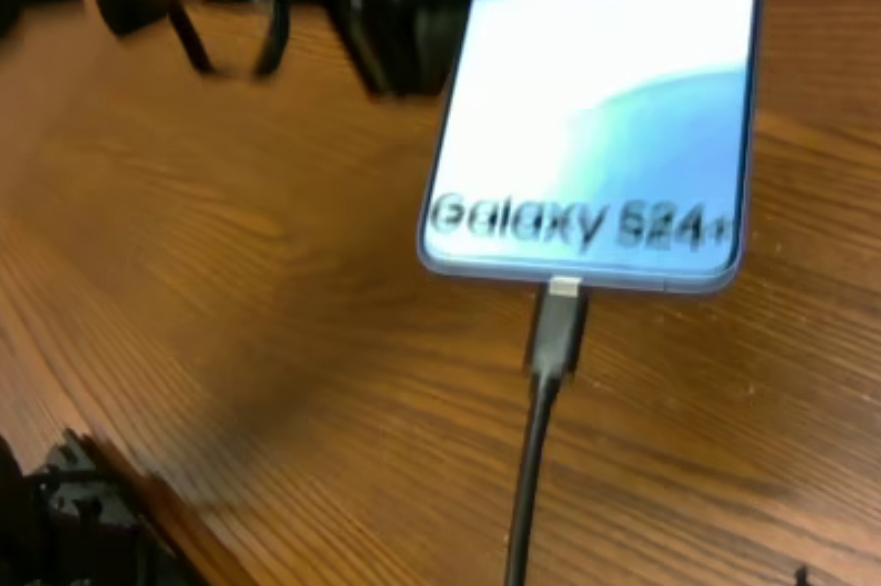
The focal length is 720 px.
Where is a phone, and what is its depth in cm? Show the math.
Location: (591, 169)
Opposite edges: (447, 111), (751, 131)
Size in pixels = √((751 - 447)² + (131 - 111)²) = 305 px
Physical size ≈ 7.2 cm
Distance from the camera = focal length · physical size / size in pixels = 720 · 7.2 / 305 = 17.0 cm
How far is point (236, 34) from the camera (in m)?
0.671
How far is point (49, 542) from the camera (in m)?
0.332
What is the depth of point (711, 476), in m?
0.299
